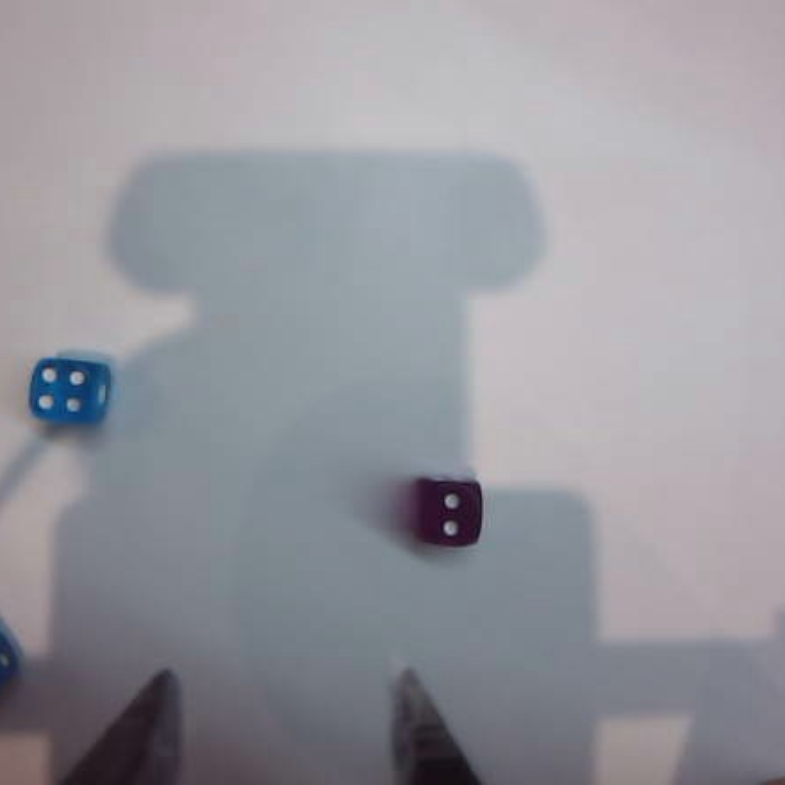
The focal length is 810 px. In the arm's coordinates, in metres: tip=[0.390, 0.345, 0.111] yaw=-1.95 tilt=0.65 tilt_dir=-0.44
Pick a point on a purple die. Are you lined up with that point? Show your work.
Purple die: at (446, 511)
Spot straight below the gripper: (307, 577)
Offset right in the picture ≈ 0.025 m
Offset up in the picture ≈ 0.014 m
Picture right, in the arm's axes = (cos(yaw), sin(yaw)) = (cos(-1.95), sin(-1.95)) = (-0.370, -0.929)
Picture up, in the arm's axes = (-sin(yaw), cos(yaw)) = (0.929, -0.370)
Move = offset right · picture right + offset up · picture up = 0.025 · (-0.370, -0.929) + 0.014 · (0.929, -0.370) = (0.004, -0.028) m
Goal = tip + move = (0.390, 0.345) + (0.004, -0.028) = (0.394, 0.317) m
Distance to move = √(0.004² + (-0.028)²) = 0.028 m
Lined up (within 0.02 m)? 0.028 ≥ 0.02, so no
